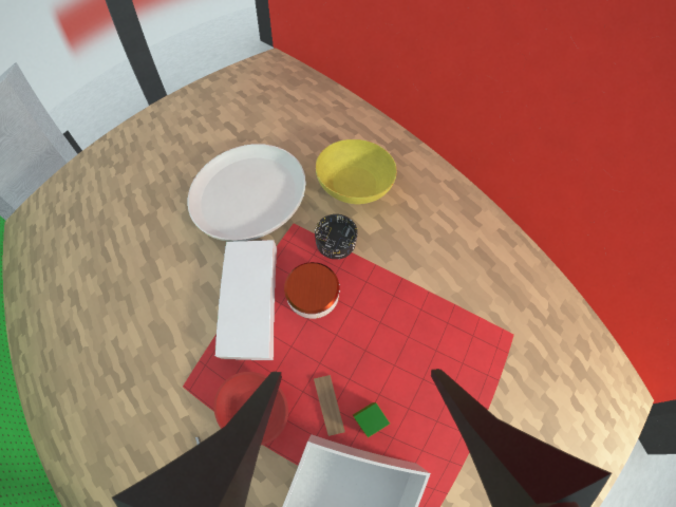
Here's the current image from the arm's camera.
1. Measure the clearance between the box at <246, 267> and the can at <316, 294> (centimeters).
2
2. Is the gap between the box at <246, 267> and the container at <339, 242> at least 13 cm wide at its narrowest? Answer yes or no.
No
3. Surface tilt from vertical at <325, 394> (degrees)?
90
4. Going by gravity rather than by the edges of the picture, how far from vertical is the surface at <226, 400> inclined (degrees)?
44
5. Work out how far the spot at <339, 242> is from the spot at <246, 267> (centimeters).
16
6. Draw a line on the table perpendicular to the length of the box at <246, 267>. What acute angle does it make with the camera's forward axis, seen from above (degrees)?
88
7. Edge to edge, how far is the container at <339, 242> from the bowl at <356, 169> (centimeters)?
3
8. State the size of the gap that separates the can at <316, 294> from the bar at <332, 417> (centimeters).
9
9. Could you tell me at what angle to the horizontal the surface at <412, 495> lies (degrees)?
90
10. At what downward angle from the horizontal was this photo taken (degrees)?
63
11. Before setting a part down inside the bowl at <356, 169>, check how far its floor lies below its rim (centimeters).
5
